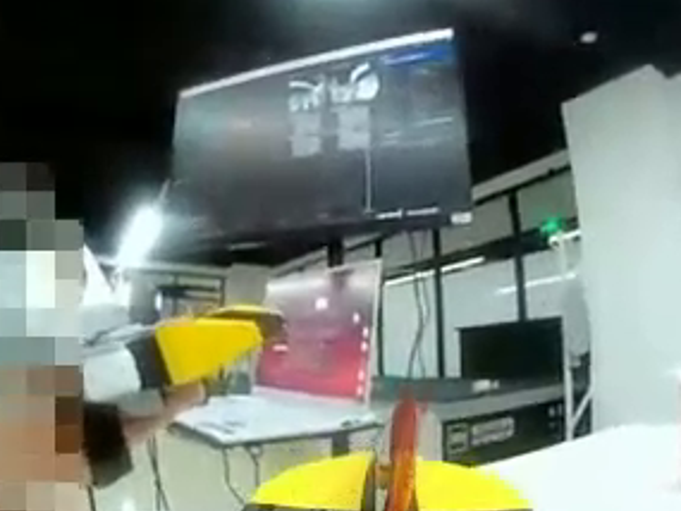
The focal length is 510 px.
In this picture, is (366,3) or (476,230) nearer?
(366,3)

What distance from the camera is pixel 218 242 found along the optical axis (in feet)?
3.086

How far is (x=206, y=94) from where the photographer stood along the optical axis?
100.6 cm

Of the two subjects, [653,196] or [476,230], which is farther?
[476,230]

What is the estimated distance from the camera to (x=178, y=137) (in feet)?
3.335

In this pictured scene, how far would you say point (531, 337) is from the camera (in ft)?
10.139

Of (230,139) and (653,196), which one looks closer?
(230,139)

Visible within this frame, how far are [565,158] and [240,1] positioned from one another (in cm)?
273.5

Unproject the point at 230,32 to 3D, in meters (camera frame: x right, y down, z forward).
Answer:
(-0.635, -1.228, 2.584)

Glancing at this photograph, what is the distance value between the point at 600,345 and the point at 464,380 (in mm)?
881

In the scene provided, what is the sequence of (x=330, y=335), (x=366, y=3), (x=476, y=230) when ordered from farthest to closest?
(x=476, y=230)
(x=366, y=3)
(x=330, y=335)

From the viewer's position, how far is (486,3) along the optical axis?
7.475 feet

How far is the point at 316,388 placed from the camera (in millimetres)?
830

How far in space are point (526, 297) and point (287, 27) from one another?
2794 mm

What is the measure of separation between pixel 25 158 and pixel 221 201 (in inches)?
154.81

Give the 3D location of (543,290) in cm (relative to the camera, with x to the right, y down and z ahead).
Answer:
(161.0, 29.5, 381.4)

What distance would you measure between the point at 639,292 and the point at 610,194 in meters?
0.619

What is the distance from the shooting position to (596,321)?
2693 mm

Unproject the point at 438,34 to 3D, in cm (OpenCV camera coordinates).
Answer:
(16.6, -38.4, 81.1)

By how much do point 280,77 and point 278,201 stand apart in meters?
0.248

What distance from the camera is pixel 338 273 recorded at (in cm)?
87.5

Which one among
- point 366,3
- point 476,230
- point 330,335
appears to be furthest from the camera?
point 476,230

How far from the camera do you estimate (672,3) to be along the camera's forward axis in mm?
2036
